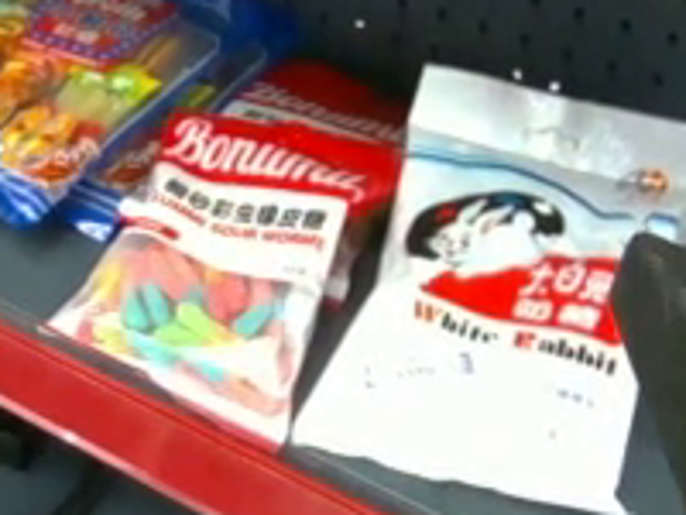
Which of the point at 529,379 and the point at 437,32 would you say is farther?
the point at 437,32

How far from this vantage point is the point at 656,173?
598mm

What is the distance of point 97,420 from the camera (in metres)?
0.533

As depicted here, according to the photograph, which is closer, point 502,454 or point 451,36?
point 502,454

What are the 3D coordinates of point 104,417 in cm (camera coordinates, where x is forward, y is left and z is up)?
(53.0, 11.3, -7.7)

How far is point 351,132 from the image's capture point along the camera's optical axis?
2.174 ft

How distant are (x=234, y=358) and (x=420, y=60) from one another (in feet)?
0.900

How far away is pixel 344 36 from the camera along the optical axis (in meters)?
0.730

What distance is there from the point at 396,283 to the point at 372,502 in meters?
0.106

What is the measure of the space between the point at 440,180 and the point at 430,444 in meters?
0.142

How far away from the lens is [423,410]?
51.3 centimetres

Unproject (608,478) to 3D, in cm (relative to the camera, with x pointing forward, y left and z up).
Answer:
(50.5, -10.8, -9.4)

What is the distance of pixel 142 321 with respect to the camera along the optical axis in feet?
1.764

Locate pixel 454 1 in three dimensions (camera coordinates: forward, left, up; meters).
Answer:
(0.688, -0.060, 0.146)

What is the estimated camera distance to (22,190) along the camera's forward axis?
1.877 feet

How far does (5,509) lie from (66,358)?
0.453m

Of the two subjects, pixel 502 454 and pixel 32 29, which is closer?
pixel 502 454

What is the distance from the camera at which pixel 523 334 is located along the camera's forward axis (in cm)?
53.4

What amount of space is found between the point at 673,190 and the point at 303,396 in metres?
0.208

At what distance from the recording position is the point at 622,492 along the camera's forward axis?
1.688ft

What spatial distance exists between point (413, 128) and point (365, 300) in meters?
0.099
